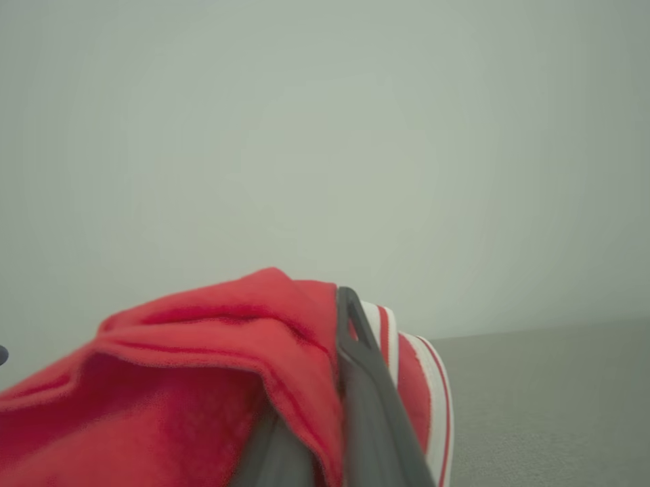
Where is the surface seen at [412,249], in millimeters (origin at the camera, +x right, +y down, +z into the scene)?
(183, 14, 698)

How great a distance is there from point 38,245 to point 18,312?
16.4cm

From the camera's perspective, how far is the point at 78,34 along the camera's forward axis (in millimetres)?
581

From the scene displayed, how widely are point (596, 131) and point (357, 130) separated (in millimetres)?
472

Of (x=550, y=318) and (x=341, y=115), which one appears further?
(x=550, y=318)

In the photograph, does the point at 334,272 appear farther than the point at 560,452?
Yes

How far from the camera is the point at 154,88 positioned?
0.61 m

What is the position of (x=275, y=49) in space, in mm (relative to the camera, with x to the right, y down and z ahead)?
(-87, -336, 602)

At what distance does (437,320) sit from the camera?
0.74m

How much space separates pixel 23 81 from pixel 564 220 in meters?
1.07

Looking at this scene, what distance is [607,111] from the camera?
0.64 metres

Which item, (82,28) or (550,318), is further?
(550,318)

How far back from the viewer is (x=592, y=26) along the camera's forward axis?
1.981 feet

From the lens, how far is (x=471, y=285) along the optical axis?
0.72m

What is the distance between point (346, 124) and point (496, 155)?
300 millimetres

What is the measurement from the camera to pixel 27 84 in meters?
0.59

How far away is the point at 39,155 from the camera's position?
62.0 cm
